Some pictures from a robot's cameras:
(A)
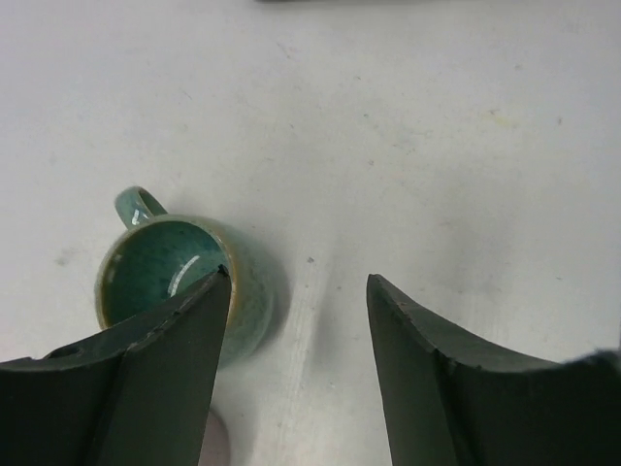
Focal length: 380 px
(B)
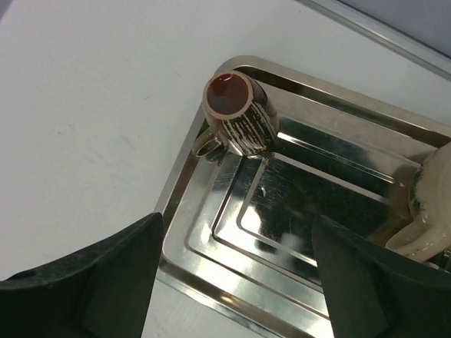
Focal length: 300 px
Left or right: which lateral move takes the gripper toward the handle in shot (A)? left
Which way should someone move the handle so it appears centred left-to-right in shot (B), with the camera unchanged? left
